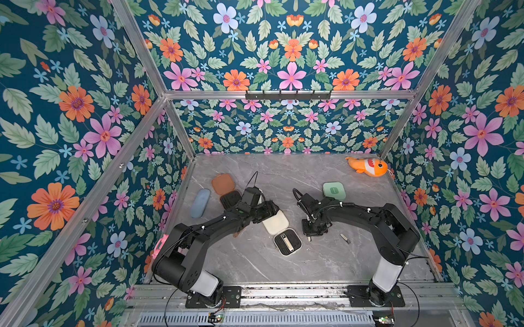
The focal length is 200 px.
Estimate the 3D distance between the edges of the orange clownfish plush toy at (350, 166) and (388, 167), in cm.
19.0
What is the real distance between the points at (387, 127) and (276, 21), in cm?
79.0
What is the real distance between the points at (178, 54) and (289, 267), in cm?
99.3
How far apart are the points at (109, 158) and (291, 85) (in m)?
0.773
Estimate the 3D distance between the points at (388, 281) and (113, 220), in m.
0.920
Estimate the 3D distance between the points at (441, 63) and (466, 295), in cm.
90.8
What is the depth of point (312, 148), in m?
1.227
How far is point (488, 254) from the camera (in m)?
0.655
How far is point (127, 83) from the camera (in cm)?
75.1
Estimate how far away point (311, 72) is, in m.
0.882
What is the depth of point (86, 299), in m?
0.595
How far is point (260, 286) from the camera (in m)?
0.787
